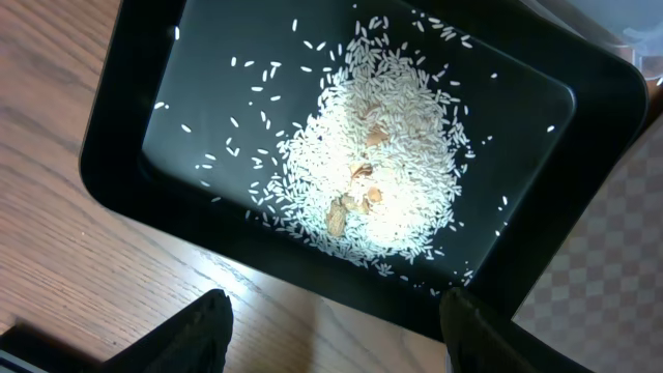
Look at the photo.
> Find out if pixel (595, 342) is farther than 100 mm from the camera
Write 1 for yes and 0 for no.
1
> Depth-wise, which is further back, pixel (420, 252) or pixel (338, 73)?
pixel (420, 252)
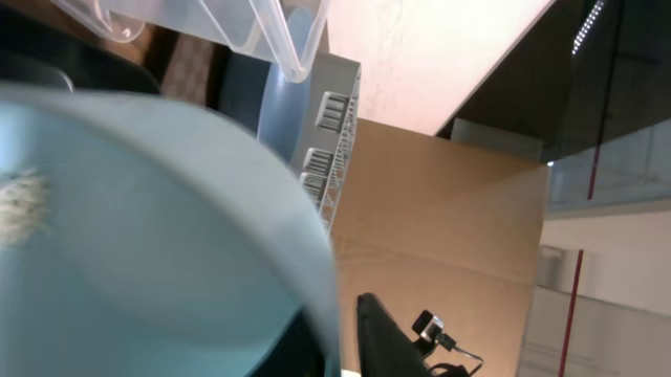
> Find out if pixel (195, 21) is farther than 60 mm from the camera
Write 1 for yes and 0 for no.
1
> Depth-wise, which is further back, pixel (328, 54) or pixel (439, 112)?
pixel (439, 112)
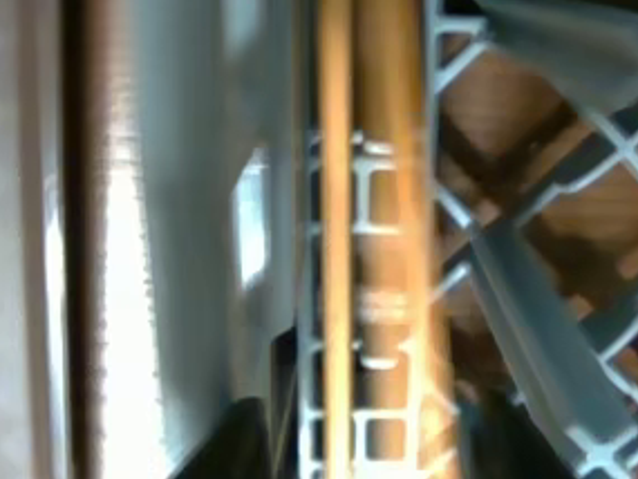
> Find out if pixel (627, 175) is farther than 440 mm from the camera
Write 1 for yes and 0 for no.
0
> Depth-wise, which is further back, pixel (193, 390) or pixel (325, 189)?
pixel (325, 189)
